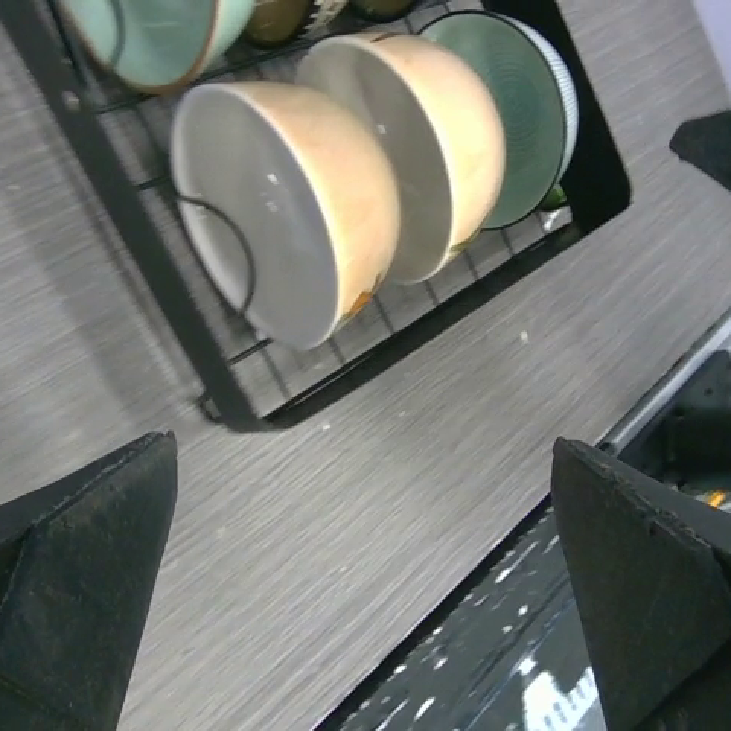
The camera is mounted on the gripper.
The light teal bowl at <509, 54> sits 24.9 centimeters from the gripper's fingertips.
